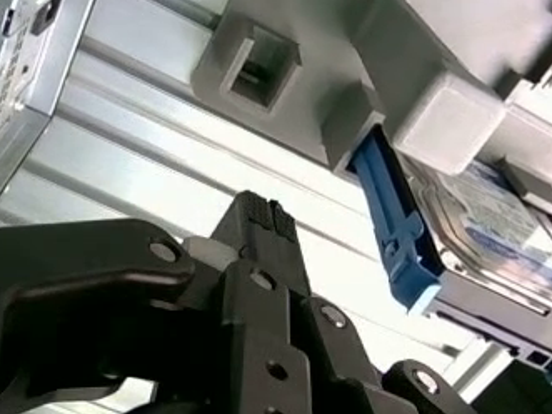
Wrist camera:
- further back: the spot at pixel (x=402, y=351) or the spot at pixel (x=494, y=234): the spot at pixel (x=402, y=351)
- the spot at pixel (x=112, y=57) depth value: 349 millimetres
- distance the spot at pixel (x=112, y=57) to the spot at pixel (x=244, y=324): 277 millimetres
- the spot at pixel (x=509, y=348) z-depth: 252 millimetres
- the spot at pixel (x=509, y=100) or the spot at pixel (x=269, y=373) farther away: the spot at pixel (x=509, y=100)
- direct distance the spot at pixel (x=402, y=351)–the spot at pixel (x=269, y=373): 372 millimetres
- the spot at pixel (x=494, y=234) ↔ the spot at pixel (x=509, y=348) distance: 51 millimetres
